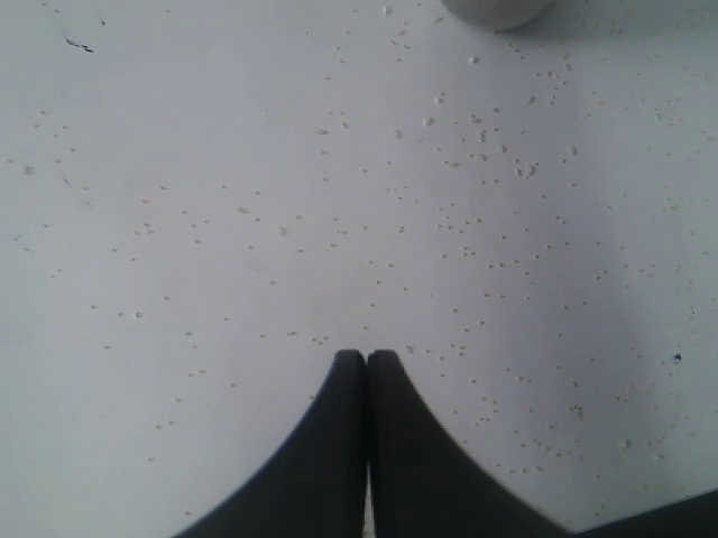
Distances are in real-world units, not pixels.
1. What's the straight distance from the point at (659,344) over to the point at (107,176)? Reply in plain English.
From the point at (659,344) to the point at (107,176) it is 31.1 centimetres.
2. distance from camera to the point at (533,288)? Reply in plain English.
From where the picture was taken, the point at (533,288) is about 30.6 centimetres away.
3. How far is the point at (70,281) from me, looking through this camera? Reply in plain English.
The range from the camera to the point at (70,281) is 27.4 centimetres.
4. camera to the point at (107,176) distance pls
Reply in plain English.
The camera sees the point at (107,176) at a depth of 28.0 centimetres.
